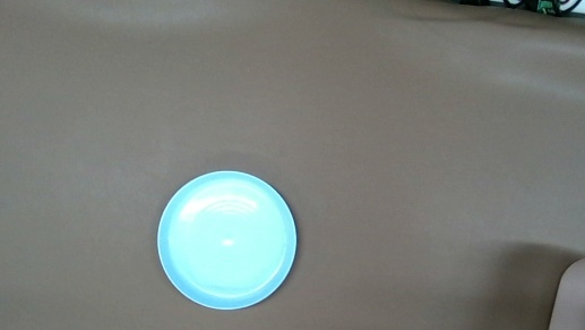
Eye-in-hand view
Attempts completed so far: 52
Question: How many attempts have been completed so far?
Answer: 52 attempts

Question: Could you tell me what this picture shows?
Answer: A round, light blue plate sits on a plain brownish-grey surface, with a pale rounded object at the lower right and some dark items at the top right edge.

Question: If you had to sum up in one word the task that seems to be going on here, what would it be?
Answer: Unclear

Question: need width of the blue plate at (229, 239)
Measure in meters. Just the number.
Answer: 0.187

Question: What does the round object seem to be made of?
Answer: Probably smooth, shiny plastic

